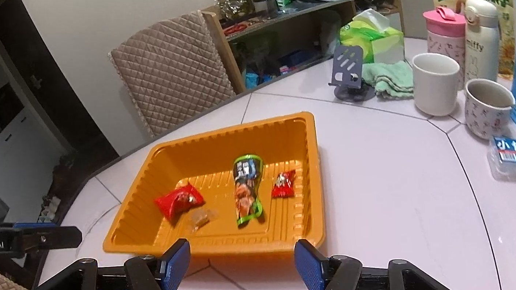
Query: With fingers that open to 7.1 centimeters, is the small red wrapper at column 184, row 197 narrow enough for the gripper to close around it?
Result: Yes
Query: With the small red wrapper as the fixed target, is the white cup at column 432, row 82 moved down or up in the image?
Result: Down
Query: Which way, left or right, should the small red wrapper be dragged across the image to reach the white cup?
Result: Right
